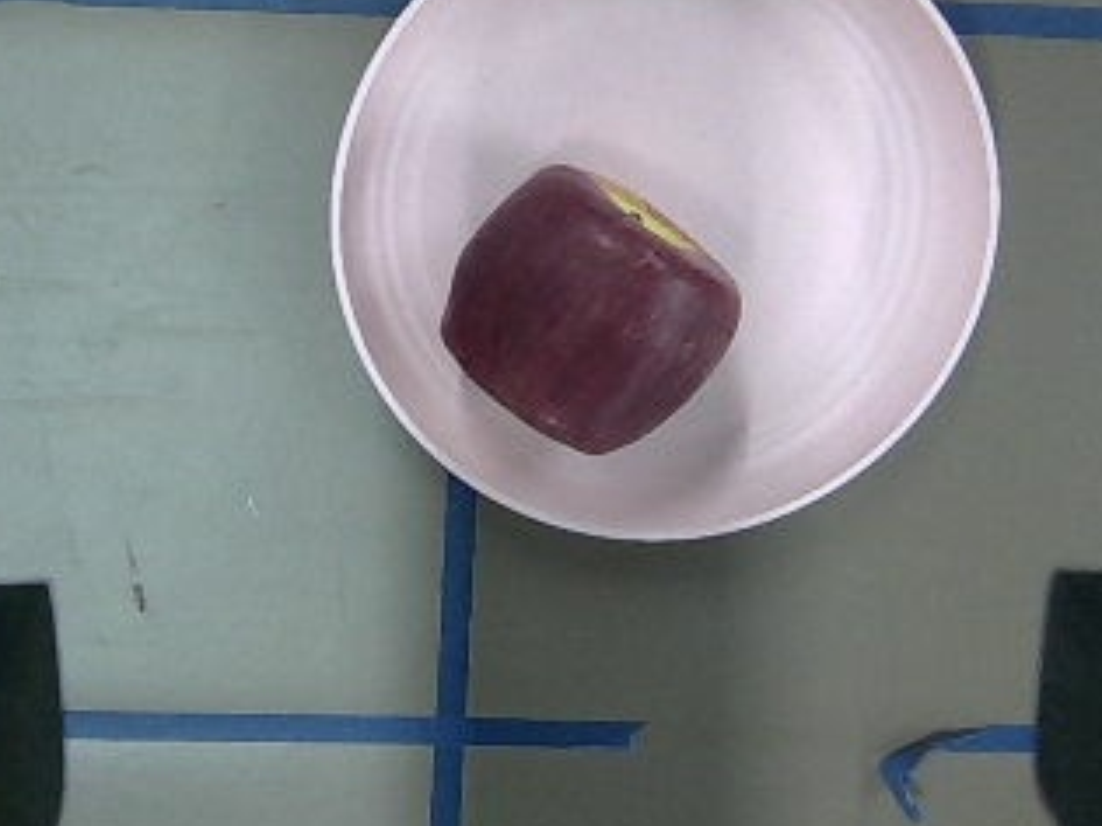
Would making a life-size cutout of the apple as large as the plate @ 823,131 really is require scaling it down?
no
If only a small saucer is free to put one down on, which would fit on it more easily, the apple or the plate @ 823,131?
the apple
